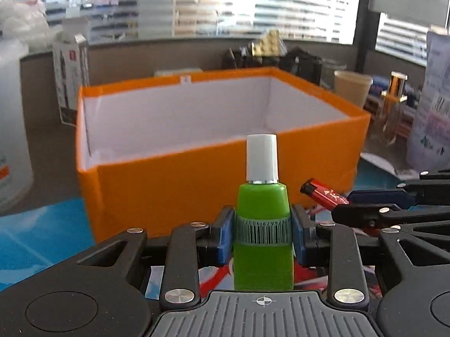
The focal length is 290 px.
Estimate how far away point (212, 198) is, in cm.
22.1
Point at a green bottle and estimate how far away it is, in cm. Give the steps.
Pixel: (263, 242)
Endpoints: (236, 212), (289, 212)
Span in pixels = 289 − 236 = 53 px
Real span ≈ 2.4 cm
Depth = focal length × real span / span in pixels = 290 × 2.4 / 53 = 13.1 cm
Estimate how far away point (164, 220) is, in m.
0.205
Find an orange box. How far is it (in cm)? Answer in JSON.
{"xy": [162, 144], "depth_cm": 38.9}
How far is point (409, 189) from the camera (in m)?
0.207
